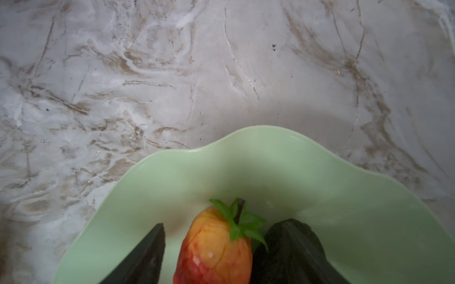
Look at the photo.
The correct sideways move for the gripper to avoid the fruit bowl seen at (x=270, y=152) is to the left.
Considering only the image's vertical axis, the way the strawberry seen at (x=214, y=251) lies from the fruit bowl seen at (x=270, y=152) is down.
